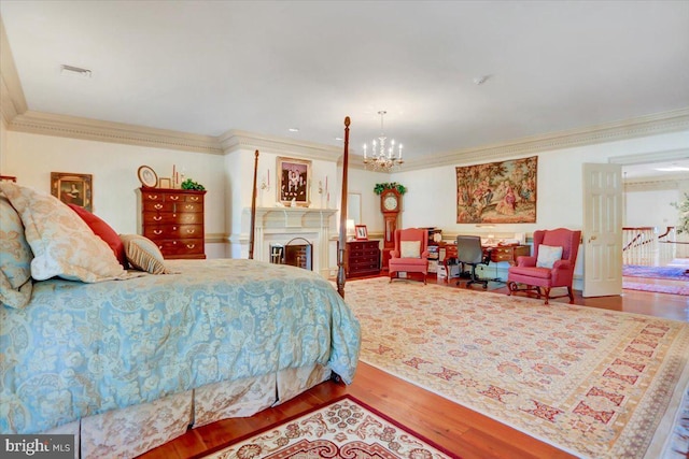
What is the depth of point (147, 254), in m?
2.082
